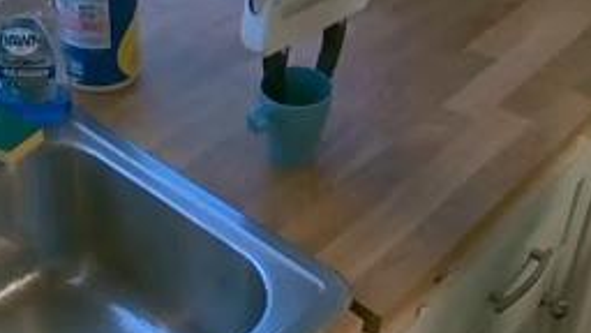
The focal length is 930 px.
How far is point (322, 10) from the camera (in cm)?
105.1
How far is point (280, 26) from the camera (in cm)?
100.6
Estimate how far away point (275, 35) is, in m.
1.006
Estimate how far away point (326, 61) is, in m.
1.126
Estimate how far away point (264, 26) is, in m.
0.988
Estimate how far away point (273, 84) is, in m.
1.070
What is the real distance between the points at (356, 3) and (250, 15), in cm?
16.7
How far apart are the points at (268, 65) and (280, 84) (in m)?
0.025
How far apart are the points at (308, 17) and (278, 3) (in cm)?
6.4
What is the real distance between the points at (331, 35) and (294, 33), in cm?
9.6
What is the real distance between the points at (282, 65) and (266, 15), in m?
0.090
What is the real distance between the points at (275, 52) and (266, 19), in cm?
6.1
